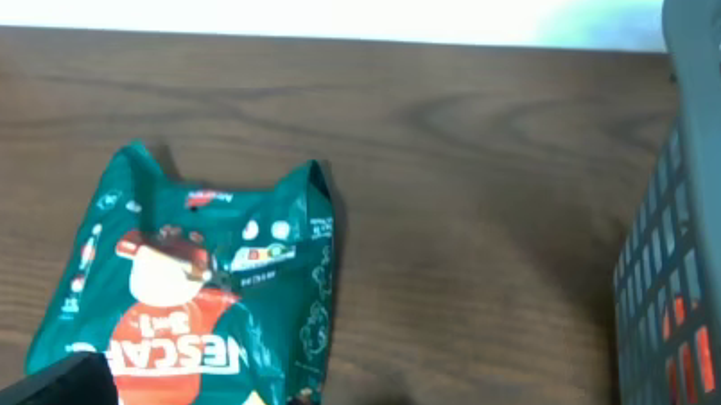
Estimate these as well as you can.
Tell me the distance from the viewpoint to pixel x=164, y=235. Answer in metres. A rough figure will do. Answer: It's 0.44 metres away.
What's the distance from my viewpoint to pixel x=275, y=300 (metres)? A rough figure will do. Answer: It's about 0.40 metres away.
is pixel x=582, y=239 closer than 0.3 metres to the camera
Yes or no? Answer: no
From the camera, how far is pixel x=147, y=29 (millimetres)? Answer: That's 656 millimetres.
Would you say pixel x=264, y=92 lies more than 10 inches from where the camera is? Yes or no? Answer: yes
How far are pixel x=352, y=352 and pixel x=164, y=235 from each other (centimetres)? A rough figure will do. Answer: 17 centimetres
